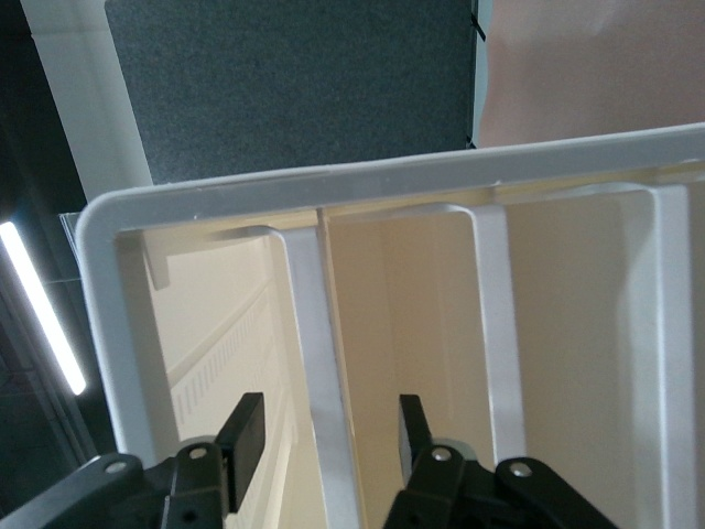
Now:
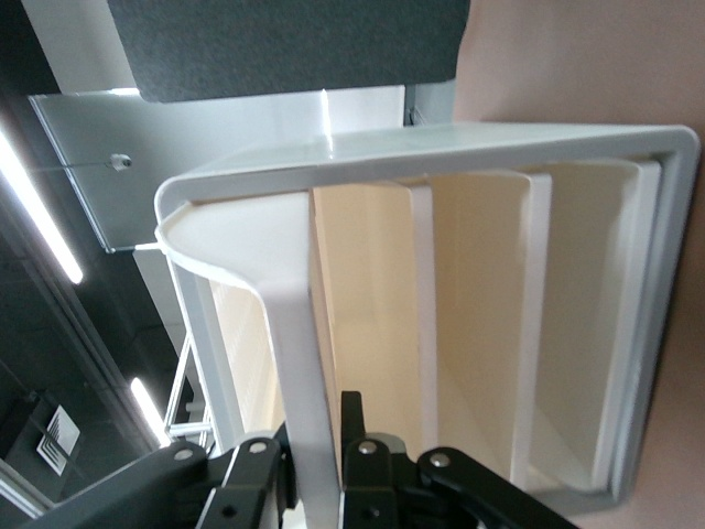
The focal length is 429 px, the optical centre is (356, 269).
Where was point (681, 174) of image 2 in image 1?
out of view
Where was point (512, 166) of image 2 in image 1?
[628, 168]
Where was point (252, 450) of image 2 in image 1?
on the gripper
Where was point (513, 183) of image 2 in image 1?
[610, 212]
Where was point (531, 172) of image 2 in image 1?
[651, 182]
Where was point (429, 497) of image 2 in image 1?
on the gripper
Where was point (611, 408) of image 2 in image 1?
out of view
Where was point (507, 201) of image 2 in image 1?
[598, 242]
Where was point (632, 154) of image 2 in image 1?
out of view
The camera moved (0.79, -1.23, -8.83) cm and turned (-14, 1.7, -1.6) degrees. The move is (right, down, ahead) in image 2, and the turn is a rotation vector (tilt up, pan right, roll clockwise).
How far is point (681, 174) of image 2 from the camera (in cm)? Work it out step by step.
Match in image 1: out of view, so can't triangulate
Depth by eye ≈ 23.5 cm
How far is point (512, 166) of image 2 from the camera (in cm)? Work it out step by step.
Match in image 1: (628, 168)
Lens distortion: small
Corrected for the turn = (628, 168) rotated by (14, -1.7, 1.6) degrees = (638, 60)
Parallax in x = 638 - 512 = 126 px
Pixels from centre = 638 - 356 = 282 px
Depth = (focal length · move right - pixels from centre · move ahead) / parallax = (429 · 0.79 - 282 · (-8.83)) / 126 = (338.91 - (-2490.06)) / 126 = 2828.97 / 126 = 22.5 cm
